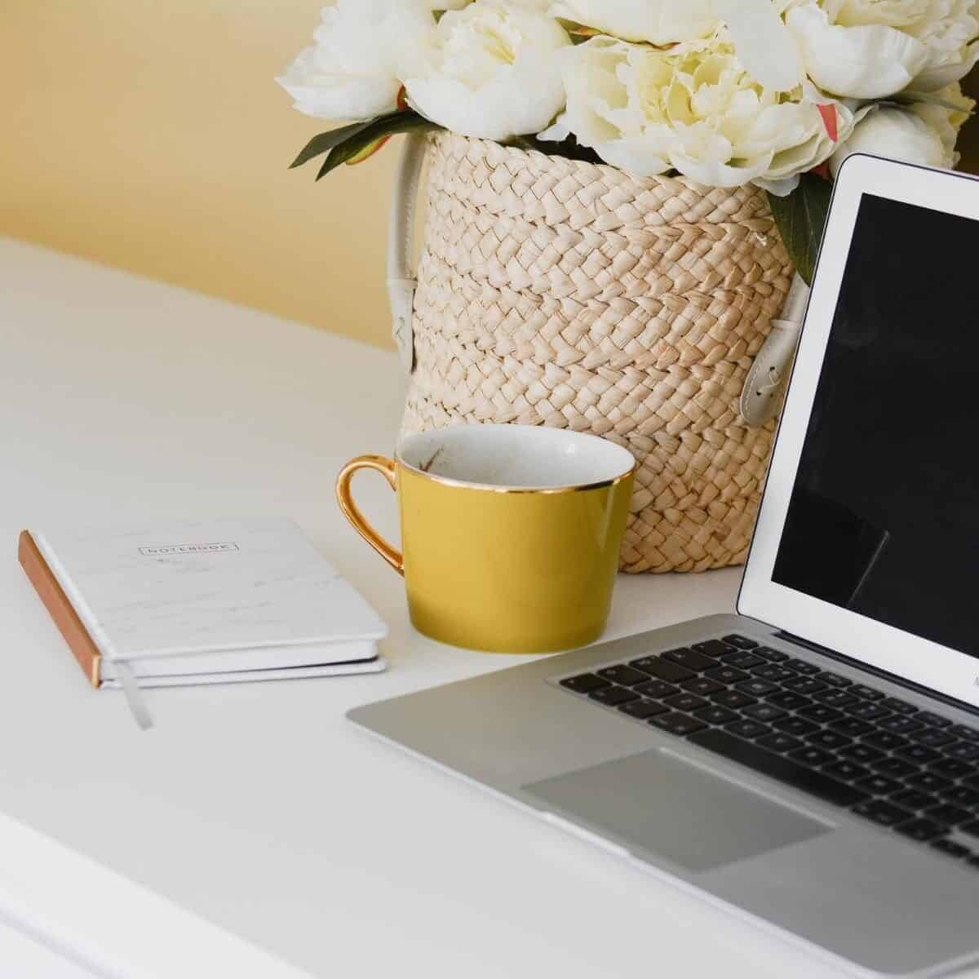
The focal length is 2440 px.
Q1. Is distance camera to the coffee mug at x=504, y=533 smaller than 200 centimetres? (yes/no)
A1. yes

Q2. how far away is the notebook bookmark ribbon at x=133, y=695 from the camera in this shot
No need to be exact. Spell it out.
A2. ninety-five centimetres

Q3. What distance is the notebook at x=201, y=602 from the camera at? No need to be exact. Spell it out.
A3. one hundred one centimetres

Q4. Let me check the distance from the woven straw basket at x=598, y=327 to the coffee mug at x=504, y=533. No need to be exact. Spell it out.
A4. twelve centimetres

Q5. Which is nearer in depth, the laptop key at x=777, y=767 or the woven straw basket at x=598, y=327?
A5. the laptop key

